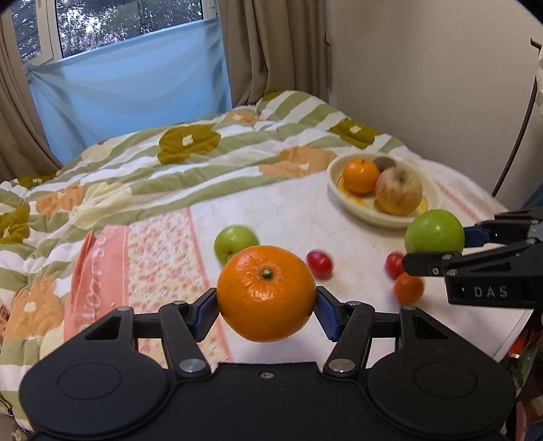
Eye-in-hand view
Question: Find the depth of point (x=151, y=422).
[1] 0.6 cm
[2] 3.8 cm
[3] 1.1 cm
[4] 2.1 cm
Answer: [2]

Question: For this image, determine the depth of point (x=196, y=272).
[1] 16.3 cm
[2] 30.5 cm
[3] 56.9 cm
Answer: [2]

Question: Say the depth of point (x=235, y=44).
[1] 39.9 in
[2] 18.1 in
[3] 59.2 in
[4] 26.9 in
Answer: [1]

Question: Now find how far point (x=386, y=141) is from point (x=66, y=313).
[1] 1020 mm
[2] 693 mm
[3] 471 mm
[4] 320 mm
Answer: [1]

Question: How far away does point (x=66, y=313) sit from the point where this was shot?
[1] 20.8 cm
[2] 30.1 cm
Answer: [1]

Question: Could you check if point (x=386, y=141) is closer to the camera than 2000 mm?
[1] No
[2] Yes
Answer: [2]

